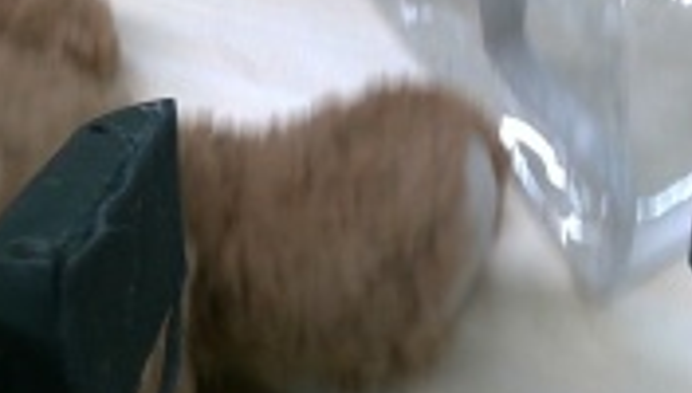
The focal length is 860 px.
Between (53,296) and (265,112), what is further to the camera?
(265,112)

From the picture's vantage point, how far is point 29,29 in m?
0.240

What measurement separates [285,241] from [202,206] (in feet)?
0.072

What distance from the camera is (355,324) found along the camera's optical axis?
20.3 cm

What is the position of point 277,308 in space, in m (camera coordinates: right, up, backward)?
(-0.016, -0.025, -0.201)

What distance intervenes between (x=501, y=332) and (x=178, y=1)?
163 mm

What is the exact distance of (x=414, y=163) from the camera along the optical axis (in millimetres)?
202

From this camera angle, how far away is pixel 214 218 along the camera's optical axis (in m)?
0.204

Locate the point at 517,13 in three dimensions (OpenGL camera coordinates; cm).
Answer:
(5.9, 6.3, -28.7)

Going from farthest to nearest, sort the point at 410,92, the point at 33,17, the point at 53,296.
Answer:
the point at 33,17, the point at 410,92, the point at 53,296

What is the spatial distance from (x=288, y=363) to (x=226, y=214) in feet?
0.127

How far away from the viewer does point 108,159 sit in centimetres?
8.5

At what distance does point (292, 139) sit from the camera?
0.683ft

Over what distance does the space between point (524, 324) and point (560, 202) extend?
0.039 metres

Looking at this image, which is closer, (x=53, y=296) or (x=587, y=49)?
(x=53, y=296)

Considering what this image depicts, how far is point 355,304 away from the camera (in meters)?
0.201

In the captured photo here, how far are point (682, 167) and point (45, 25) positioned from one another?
192mm

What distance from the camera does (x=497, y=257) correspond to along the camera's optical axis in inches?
9.69

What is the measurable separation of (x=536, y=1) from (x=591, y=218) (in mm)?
84

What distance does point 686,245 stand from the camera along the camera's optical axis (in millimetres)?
242

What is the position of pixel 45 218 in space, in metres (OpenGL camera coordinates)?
(-0.026, -0.002, -0.075)

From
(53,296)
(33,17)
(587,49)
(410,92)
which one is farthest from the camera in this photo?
(587,49)

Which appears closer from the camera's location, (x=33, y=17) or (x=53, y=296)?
(x=53, y=296)
